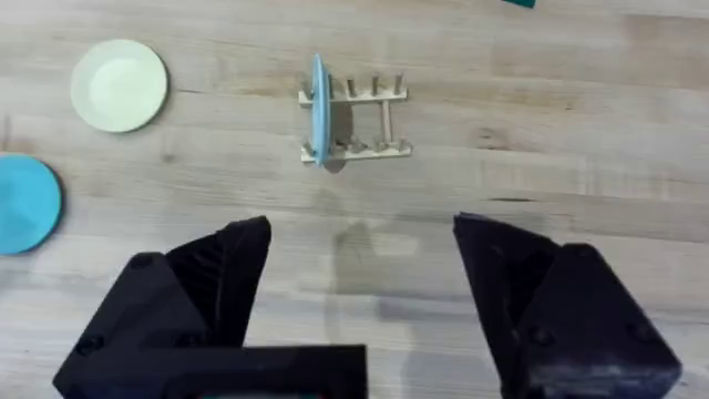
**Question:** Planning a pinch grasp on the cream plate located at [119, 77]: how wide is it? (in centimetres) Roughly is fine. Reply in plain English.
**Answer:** The span of the cream plate located at [119, 77] from edge to edge is 12 cm.

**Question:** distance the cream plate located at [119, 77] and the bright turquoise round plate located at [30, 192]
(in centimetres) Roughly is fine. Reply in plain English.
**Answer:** Measured point to point, the cream plate located at [119, 77] and the bright turquoise round plate located at [30, 192] are 17 cm apart.

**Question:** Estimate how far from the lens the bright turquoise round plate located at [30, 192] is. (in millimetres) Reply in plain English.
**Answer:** The depth of the bright turquoise round plate located at [30, 192] is 471 mm.

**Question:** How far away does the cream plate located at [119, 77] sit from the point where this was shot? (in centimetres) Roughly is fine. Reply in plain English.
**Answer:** The distance from the camera to the cream plate located at [119, 77] is 49 cm.

